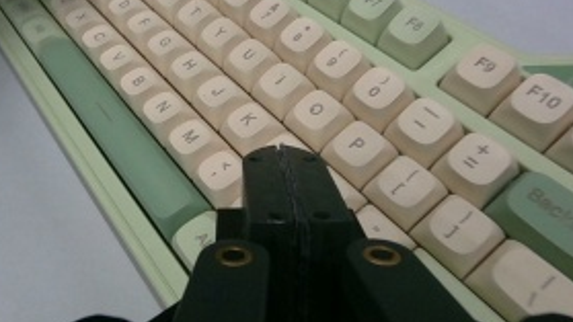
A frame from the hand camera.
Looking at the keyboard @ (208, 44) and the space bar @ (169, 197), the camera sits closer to the space bar.
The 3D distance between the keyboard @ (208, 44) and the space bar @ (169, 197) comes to 68 millimeters.
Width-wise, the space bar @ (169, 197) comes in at 17 millimeters.
